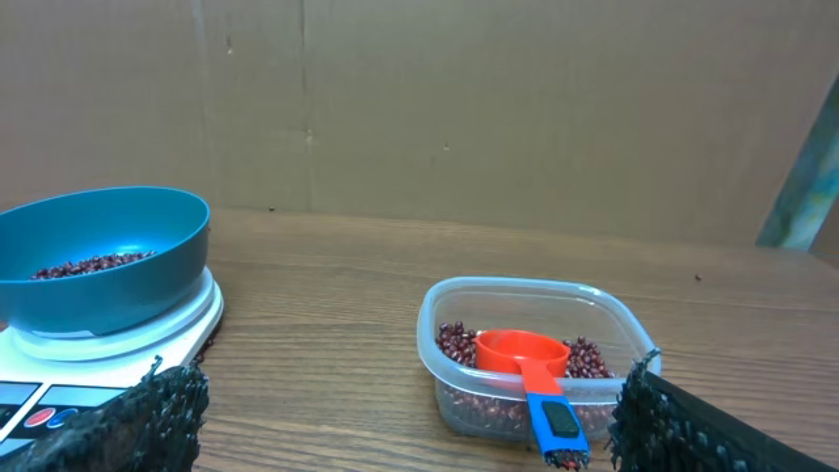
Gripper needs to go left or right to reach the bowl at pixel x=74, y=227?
left
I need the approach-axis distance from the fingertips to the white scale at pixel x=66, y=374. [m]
0.158 meters
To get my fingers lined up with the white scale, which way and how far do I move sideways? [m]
0.250 meters to the left
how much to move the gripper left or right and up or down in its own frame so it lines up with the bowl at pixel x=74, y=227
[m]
0.316 meters to the left, then 0.084 meters down
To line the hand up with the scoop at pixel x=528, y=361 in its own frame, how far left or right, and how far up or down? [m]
0.070 meters to the right, then 0.113 meters down
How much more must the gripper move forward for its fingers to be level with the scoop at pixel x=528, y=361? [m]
0.139 meters
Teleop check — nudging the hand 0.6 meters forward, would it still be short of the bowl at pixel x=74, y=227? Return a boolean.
false
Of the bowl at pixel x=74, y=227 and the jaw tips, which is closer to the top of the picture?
the bowl at pixel x=74, y=227
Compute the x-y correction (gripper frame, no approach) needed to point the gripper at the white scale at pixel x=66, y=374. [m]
0.250 meters to the left, then 0.145 meters down
